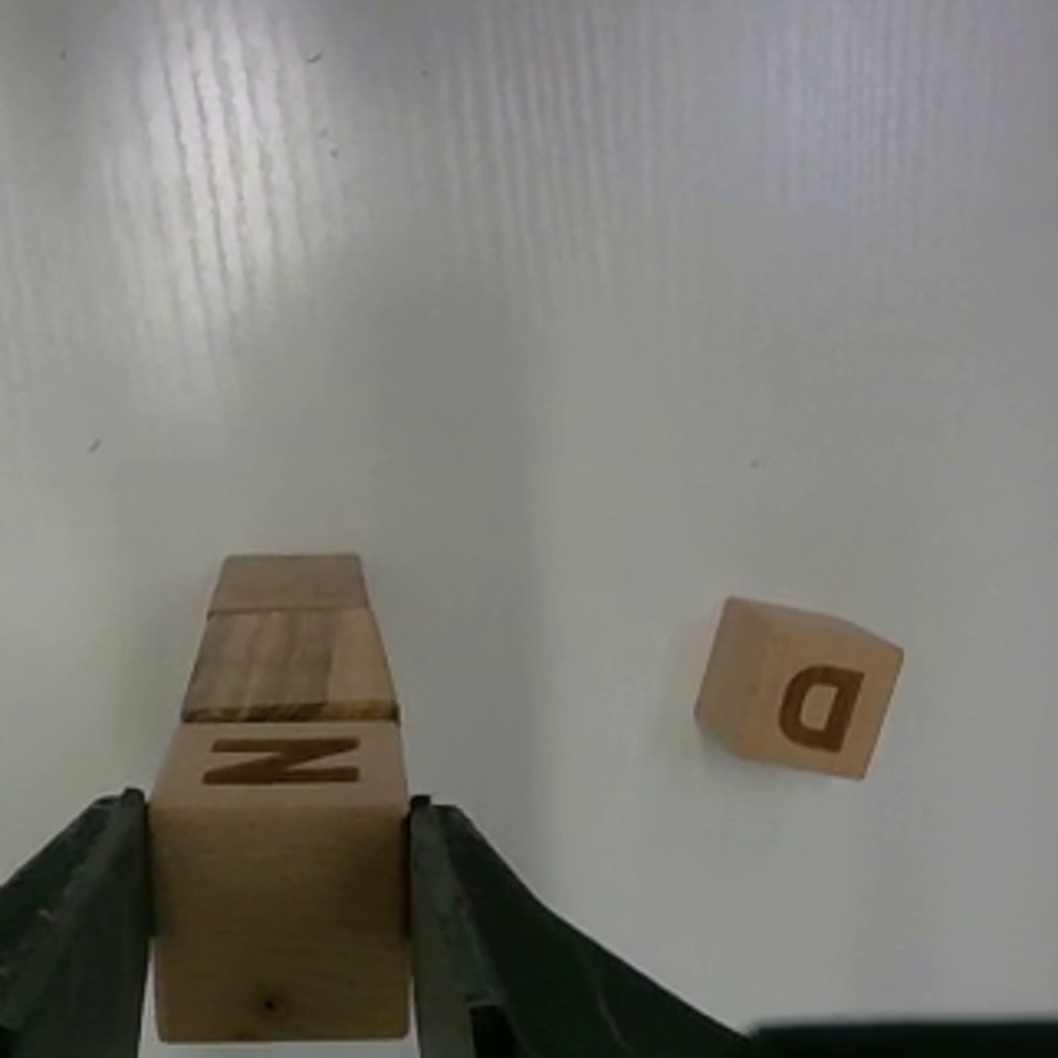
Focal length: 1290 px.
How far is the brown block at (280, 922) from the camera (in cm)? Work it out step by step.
Actual size: about 3.8 cm
Edges: (280, 727), (280, 1039)
Apparent size = 1039 - 727 = 312 px
Distance = focal length * actual size / apparent size = 1290 * 3.8 / 312 = 15.7 cm
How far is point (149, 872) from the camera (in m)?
0.142
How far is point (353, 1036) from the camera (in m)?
0.150
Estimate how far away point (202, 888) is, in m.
0.145
